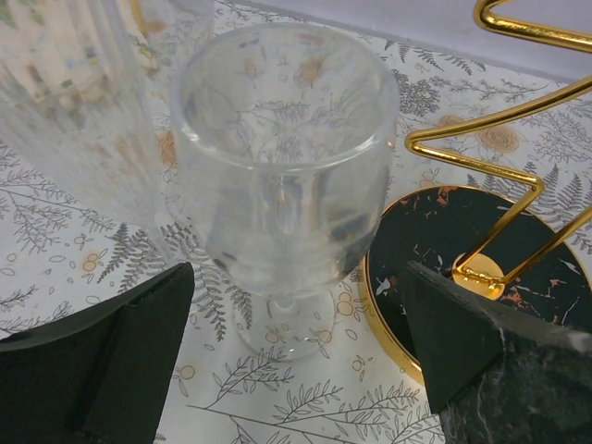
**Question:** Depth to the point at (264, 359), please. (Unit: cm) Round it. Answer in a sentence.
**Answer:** Relative to the camera, the point at (264, 359) sits at a depth of 23 cm.

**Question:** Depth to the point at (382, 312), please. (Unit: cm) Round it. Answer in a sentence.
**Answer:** Relative to the camera, the point at (382, 312) sits at a depth of 23 cm.

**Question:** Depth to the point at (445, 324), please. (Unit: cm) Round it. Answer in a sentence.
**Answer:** Relative to the camera, the point at (445, 324) sits at a depth of 11 cm.

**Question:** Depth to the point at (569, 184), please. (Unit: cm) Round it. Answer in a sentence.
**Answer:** Relative to the camera, the point at (569, 184) sits at a depth of 31 cm.

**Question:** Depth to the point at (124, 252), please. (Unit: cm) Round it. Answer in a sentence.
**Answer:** Relative to the camera, the point at (124, 252) sits at a depth of 26 cm.

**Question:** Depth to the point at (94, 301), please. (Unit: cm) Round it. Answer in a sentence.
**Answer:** Relative to the camera, the point at (94, 301) sits at a depth of 24 cm.

